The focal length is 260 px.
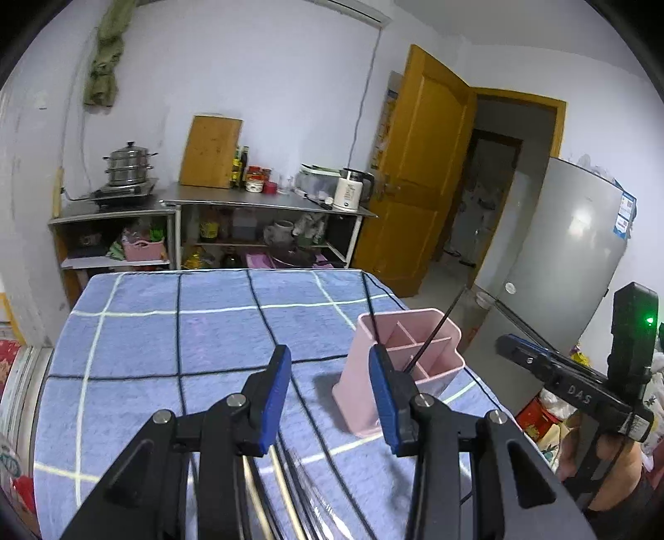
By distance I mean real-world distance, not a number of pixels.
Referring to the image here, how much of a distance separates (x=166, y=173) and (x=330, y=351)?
1485 millimetres

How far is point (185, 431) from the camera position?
6.1 centimetres

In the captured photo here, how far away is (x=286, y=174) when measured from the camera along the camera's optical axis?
1571mm

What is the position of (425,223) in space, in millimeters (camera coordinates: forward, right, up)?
(1866, 765, 485)

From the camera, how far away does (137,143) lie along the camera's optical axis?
1.020 m

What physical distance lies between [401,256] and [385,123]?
1045 millimetres

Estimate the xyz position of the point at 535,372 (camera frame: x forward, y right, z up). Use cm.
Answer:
(14.7, 16.7, -7.1)

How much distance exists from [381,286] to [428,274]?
8.059 feet

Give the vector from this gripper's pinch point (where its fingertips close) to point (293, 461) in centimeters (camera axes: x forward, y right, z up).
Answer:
(11.9, -4.2, -17.3)

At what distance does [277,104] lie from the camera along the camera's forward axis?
129.1 cm

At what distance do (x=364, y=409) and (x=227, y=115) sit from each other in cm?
162.5

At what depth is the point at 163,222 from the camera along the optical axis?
1030 mm

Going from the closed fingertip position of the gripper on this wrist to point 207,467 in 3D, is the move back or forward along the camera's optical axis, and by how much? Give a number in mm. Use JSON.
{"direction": "back", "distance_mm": 83}

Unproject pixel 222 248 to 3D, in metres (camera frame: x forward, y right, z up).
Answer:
(1.560, -0.692, 0.244)

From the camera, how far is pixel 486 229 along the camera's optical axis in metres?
3.403

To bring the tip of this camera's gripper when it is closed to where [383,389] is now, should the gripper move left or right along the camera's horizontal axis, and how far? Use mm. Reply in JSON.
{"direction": "right", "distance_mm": 21}

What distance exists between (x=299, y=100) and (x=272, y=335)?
61.45 inches

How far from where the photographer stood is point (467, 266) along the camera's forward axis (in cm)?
362.7

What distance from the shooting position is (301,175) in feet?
5.027

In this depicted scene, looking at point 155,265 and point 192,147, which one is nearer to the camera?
point 155,265

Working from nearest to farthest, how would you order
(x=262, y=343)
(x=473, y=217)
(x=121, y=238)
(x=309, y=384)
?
(x=309, y=384) < (x=262, y=343) < (x=121, y=238) < (x=473, y=217)

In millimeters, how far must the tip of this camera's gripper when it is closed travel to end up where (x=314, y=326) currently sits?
359

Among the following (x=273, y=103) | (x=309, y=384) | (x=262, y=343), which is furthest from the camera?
(x=273, y=103)

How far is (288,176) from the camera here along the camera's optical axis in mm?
1583

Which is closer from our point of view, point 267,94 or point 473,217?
point 267,94

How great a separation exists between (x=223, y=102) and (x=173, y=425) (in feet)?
5.493

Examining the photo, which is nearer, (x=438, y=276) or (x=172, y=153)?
(x=172, y=153)
